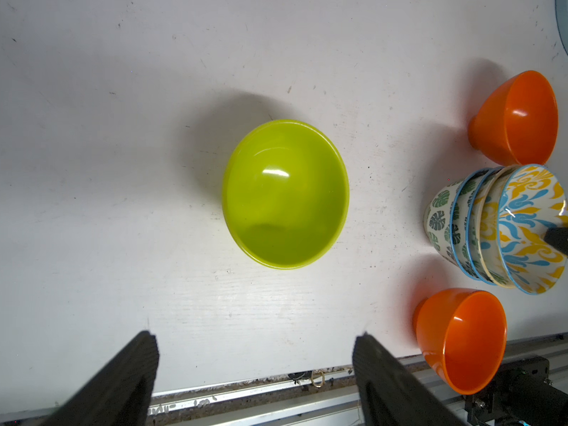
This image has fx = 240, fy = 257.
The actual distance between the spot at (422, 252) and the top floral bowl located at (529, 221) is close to 110 millimetres.
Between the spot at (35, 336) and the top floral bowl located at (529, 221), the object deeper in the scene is the top floral bowl located at (529, 221).
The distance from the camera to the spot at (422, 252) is 340 millimetres.
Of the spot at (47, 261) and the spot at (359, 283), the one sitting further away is the spot at (359, 283).
